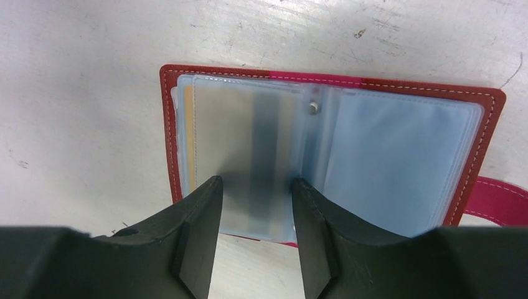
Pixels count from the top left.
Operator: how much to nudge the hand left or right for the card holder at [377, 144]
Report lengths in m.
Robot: 0.059 m to the right.
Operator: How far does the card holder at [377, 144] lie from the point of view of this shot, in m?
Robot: 0.131 m.
